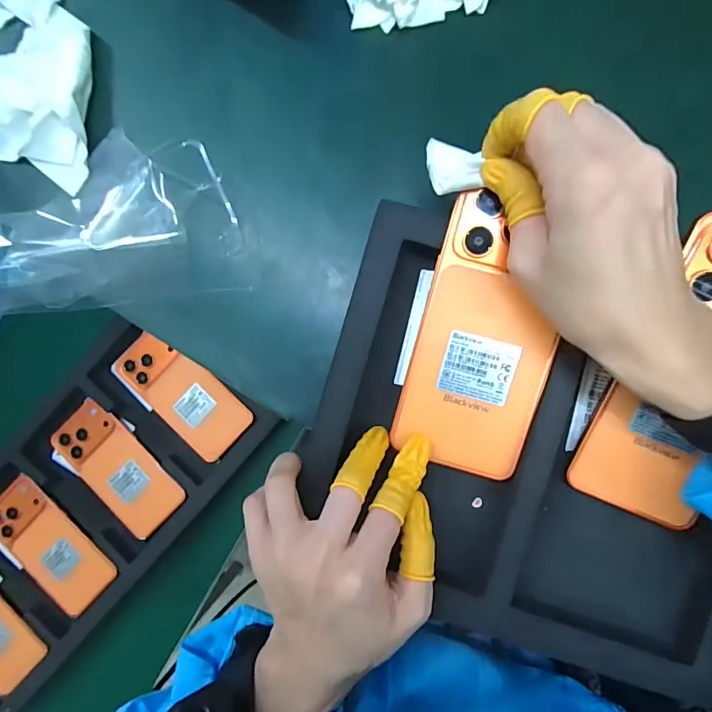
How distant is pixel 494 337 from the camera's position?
0.248 meters

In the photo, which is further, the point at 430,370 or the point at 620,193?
the point at 430,370

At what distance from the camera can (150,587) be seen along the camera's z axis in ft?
1.616

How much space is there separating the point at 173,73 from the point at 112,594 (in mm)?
507

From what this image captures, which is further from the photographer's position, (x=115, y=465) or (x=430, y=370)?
(x=115, y=465)

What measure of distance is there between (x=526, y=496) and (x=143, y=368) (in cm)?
44.4

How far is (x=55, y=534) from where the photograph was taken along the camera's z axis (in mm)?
512

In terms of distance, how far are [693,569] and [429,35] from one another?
1.186ft

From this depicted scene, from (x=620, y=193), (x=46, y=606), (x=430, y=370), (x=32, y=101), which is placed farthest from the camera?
(x=46, y=606)

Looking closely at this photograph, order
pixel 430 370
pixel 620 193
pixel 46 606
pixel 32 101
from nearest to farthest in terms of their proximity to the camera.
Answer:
pixel 620 193, pixel 430 370, pixel 32 101, pixel 46 606

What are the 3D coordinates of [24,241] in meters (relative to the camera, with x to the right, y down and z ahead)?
(-0.219, -0.075, 0.307)

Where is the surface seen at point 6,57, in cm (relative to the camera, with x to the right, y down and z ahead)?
(-23.1, -19.6, 31.4)

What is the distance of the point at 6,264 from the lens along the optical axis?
0.990 ft

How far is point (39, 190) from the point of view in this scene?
30.5 centimetres

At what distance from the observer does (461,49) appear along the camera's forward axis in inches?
11.45

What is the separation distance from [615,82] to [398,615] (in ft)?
1.091

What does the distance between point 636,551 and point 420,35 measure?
0.345 meters

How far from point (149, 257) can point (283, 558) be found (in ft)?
0.675

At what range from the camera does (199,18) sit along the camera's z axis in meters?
0.309

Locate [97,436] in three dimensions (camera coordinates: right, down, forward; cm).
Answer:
(-29.5, 9.3, 51.8)

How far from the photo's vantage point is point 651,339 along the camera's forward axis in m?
0.185

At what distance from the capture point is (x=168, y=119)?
305mm

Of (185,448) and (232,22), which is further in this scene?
(185,448)
